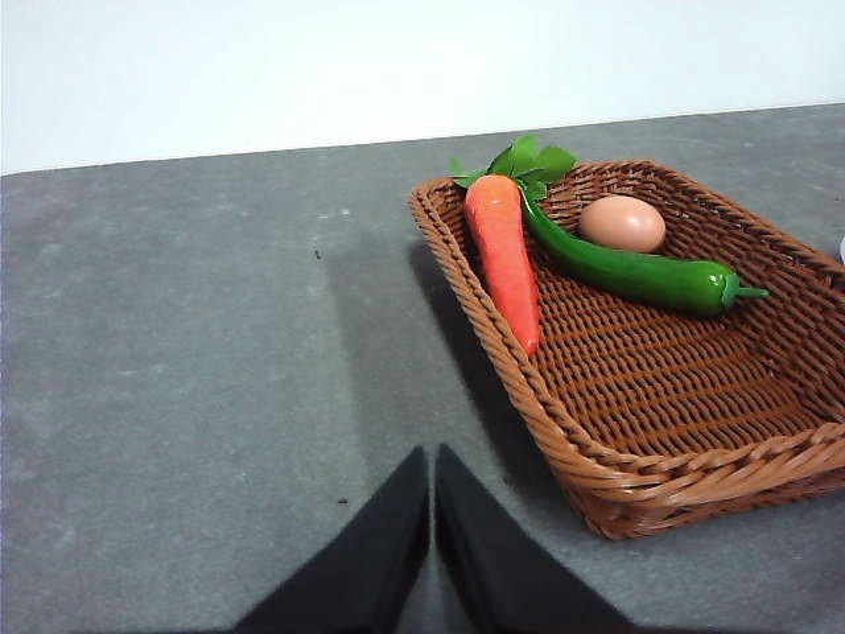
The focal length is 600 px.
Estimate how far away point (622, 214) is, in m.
0.419
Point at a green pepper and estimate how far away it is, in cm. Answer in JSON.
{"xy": [634, 274], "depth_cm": 37.2}
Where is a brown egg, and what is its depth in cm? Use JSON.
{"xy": [621, 222], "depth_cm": 41.7}
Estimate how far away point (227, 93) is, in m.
0.688
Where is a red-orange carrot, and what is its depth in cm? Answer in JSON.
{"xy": [505, 252], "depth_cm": 36.8}
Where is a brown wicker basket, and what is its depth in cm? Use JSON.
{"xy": [660, 437], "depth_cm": 28.8}
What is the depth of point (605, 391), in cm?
31.7
